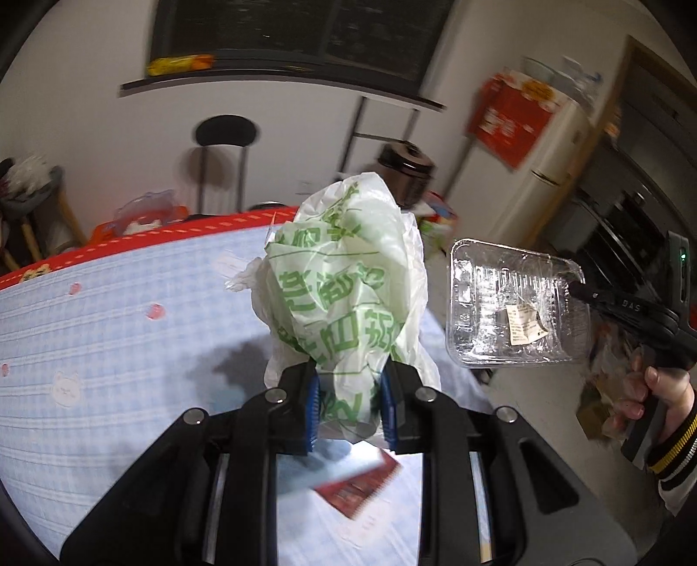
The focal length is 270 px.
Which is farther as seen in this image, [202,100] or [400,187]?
[400,187]

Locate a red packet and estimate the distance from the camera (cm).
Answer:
(362, 483), 22.8 cm

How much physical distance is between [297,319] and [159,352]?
0.28 metres

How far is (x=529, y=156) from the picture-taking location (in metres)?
1.10

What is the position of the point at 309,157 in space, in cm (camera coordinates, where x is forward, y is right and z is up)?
(121.7, -19.6, 60.0)

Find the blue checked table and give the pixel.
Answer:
(109, 348)

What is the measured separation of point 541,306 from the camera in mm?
222

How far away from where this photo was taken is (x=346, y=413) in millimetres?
88

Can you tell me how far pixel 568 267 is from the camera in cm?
23.7

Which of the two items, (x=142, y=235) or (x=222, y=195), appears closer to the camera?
(x=142, y=235)

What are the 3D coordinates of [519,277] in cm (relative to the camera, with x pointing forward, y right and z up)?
(23.0, 17.0, 0.1)

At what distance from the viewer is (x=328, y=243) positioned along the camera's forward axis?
0.11 meters

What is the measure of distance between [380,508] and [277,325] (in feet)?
0.86

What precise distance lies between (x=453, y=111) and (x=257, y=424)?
177.6cm

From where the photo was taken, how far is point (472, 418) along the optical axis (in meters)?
0.07

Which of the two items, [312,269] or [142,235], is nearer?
[312,269]

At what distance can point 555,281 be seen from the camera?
0.23m

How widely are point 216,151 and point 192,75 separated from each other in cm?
37.2

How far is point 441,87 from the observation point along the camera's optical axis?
3.778 ft

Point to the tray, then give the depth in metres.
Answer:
(514, 305), 0.217 metres
